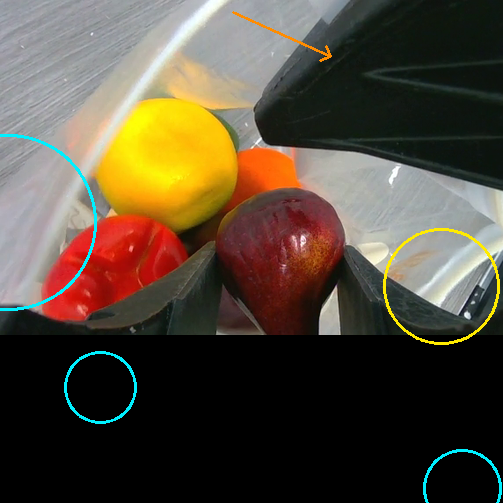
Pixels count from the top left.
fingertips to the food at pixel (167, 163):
72 mm
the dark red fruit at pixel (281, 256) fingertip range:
36 mm
